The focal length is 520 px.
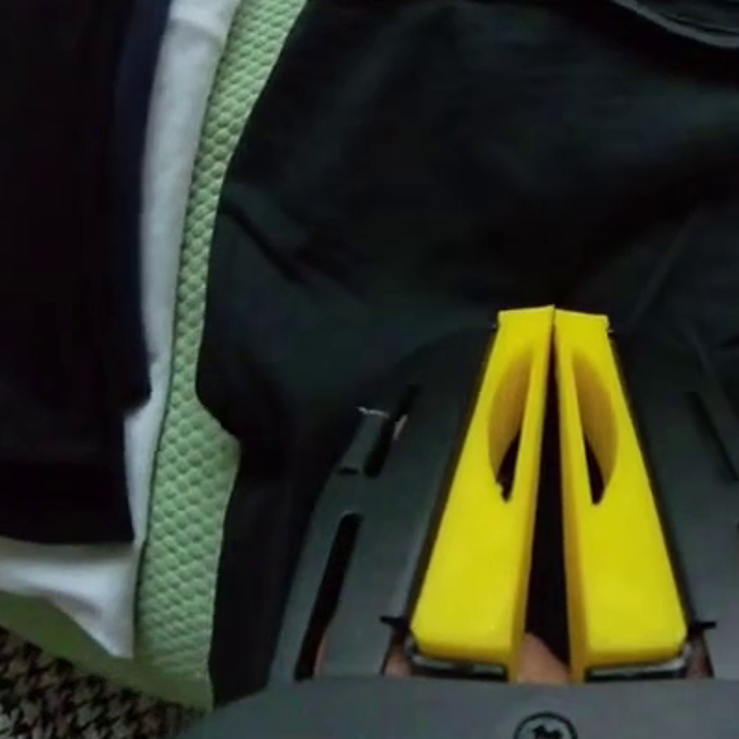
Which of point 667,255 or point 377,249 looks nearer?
point 667,255

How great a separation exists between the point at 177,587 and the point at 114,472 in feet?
0.173

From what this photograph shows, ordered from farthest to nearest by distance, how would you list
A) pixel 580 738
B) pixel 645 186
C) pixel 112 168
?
pixel 112 168, pixel 645 186, pixel 580 738

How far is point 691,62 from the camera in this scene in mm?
155

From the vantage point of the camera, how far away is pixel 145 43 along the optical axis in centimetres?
18.1

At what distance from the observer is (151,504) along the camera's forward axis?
212mm

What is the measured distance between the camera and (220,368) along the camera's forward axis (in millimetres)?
196

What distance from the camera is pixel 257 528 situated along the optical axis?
7.62 inches

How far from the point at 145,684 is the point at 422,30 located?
333mm

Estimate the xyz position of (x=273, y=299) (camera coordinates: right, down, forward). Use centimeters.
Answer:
(-3.6, -2.5, 19.4)

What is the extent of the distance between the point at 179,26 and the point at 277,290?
121 millimetres

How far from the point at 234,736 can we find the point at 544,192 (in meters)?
0.172

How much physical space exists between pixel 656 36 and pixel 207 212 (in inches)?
7.72

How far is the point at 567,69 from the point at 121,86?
0.173 metres

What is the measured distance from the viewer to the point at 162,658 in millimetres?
218

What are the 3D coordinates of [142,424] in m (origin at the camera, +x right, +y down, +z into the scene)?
(-0.093, 0.022, 0.208)

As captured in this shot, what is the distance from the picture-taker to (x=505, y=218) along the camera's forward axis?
0.173 metres

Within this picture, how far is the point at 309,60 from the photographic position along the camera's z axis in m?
0.201

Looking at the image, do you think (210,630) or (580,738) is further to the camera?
(210,630)

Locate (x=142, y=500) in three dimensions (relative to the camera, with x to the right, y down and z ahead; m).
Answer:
(-0.094, 0.051, 0.206)

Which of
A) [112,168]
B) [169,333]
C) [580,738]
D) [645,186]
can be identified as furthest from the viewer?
[169,333]

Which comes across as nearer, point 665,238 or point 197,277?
point 665,238

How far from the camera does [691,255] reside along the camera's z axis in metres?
0.154
